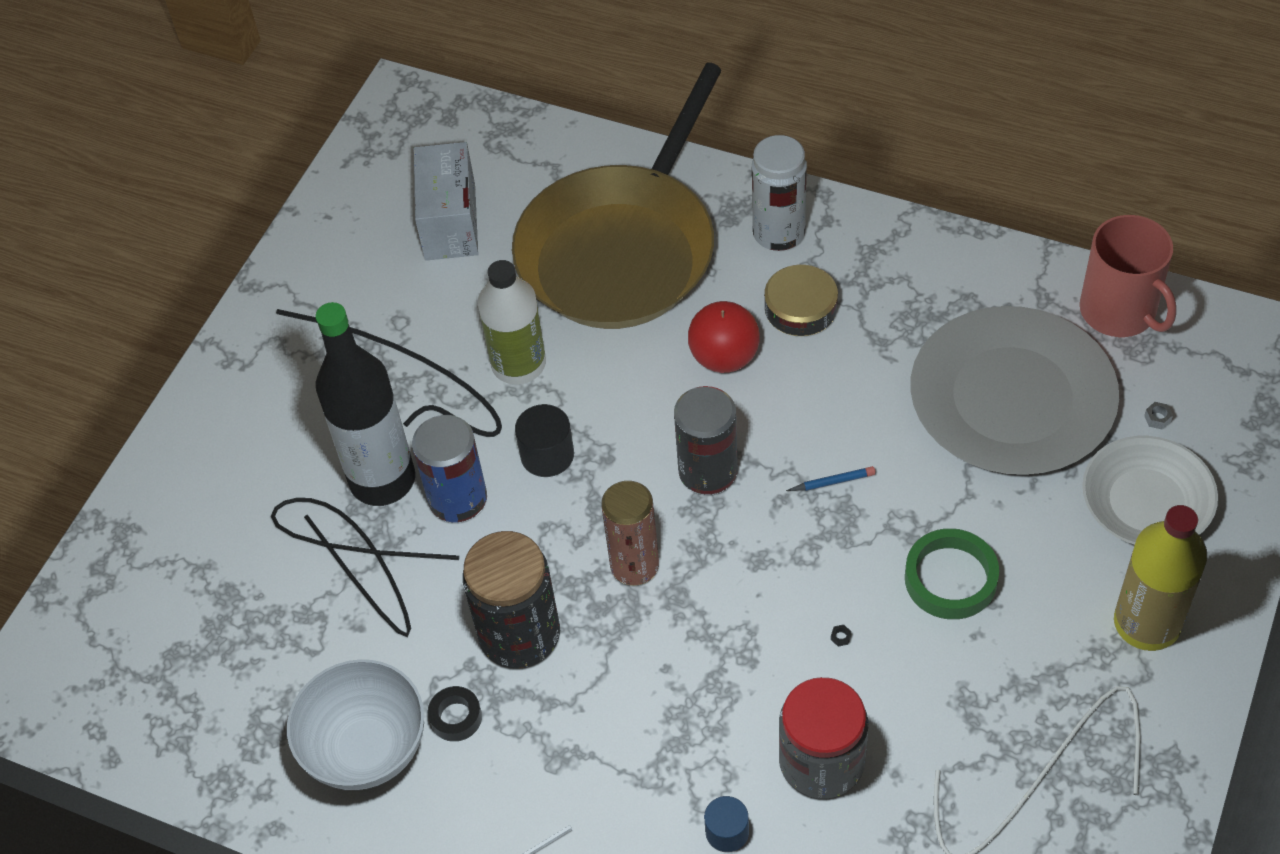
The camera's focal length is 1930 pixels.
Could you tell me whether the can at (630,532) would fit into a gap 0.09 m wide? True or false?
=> true
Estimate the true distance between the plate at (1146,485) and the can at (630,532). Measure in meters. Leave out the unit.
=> 0.58
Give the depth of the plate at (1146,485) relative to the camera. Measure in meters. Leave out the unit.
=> 2.09
